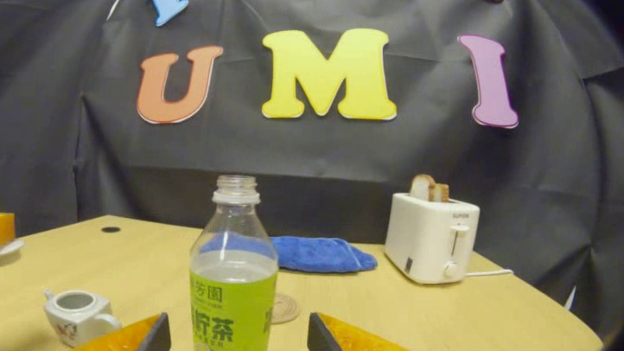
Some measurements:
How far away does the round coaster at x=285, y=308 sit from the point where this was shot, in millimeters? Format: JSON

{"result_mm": 359}

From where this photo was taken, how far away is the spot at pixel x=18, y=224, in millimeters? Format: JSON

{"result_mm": 502}

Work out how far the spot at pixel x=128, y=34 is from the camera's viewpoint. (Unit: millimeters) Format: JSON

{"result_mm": 882}

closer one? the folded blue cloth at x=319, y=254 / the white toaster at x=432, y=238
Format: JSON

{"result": "white toaster"}

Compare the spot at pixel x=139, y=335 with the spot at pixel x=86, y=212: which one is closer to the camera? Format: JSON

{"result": "spot at pixel x=139, y=335"}

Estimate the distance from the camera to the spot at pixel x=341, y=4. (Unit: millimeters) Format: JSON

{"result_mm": 735}

